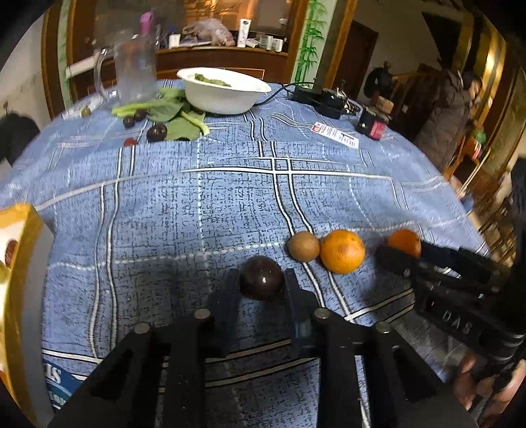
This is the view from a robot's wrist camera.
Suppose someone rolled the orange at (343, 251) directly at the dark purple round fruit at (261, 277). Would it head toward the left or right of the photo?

left

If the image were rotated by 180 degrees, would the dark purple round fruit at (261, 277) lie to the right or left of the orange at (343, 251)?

right

